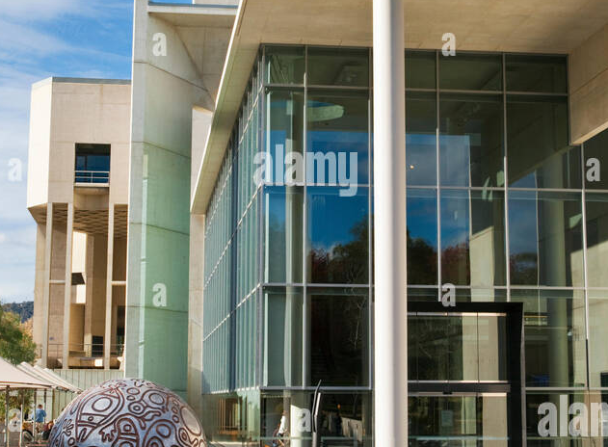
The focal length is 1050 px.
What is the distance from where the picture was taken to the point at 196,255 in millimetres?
47456

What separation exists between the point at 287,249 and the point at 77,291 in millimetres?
53353

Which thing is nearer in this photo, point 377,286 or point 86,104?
point 377,286

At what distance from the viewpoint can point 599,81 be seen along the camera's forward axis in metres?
26.0

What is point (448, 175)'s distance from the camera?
27.0 metres

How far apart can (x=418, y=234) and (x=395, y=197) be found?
713 cm

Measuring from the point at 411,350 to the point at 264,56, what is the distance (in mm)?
8417

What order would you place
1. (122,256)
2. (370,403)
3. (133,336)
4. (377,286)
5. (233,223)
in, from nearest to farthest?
(377,286)
(370,403)
(233,223)
(133,336)
(122,256)

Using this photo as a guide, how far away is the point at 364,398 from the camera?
83.2ft

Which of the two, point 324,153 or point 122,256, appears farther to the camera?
point 122,256

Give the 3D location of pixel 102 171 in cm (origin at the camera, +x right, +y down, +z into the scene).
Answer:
(-1187, -304, 6193)

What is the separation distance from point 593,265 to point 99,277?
5435cm

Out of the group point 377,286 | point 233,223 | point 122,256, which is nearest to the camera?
point 377,286

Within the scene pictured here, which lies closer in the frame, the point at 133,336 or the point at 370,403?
the point at 370,403

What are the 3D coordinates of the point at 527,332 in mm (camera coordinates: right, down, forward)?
(5611, 2745, 26404)

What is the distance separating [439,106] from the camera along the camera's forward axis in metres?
27.3

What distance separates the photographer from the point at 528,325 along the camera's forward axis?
26.5m

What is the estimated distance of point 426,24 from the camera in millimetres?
25836

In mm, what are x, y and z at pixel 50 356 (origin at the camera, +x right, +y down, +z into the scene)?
(-16365, 8615, 67962)

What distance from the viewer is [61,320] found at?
228 ft

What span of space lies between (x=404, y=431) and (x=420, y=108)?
10.5 m

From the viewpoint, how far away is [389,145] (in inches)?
775

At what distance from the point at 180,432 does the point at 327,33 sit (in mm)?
15839
